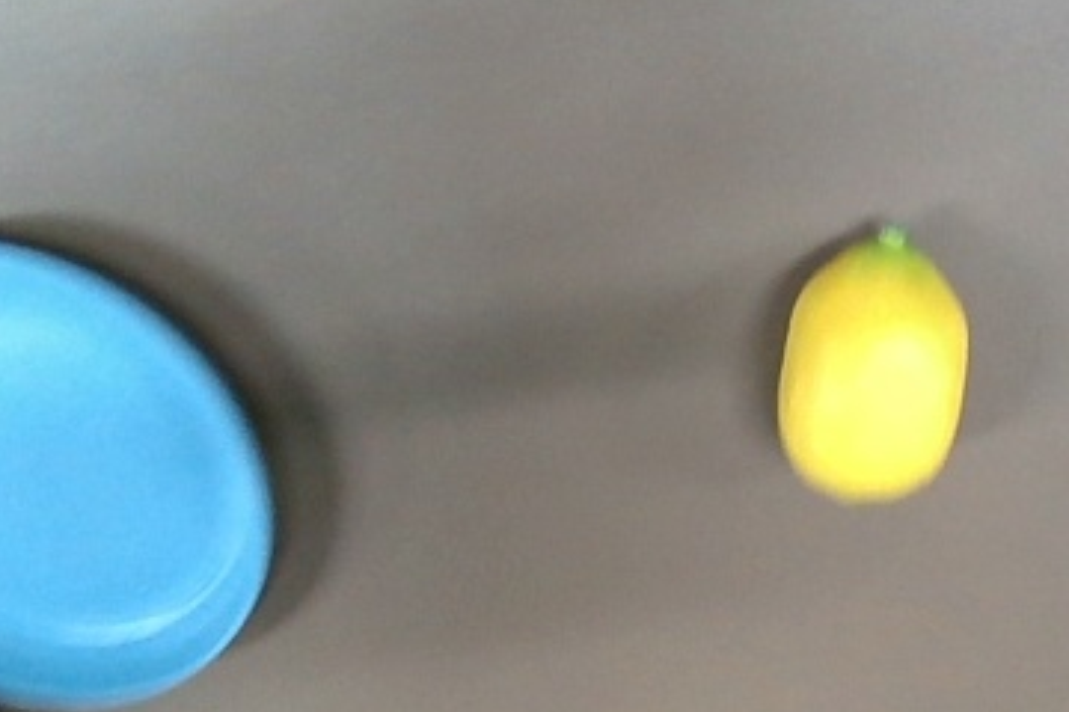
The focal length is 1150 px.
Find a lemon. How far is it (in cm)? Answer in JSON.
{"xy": [874, 375], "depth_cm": 34.5}
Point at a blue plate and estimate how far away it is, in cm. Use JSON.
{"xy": [16, 470], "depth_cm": 44.9}
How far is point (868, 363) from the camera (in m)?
0.345
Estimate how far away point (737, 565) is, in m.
0.450
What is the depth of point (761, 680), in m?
0.471
